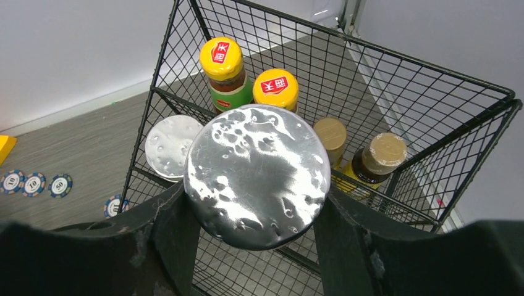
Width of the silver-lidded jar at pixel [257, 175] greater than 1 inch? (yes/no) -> Yes.
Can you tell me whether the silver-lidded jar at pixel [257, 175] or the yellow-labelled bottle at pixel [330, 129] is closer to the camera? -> The silver-lidded jar.
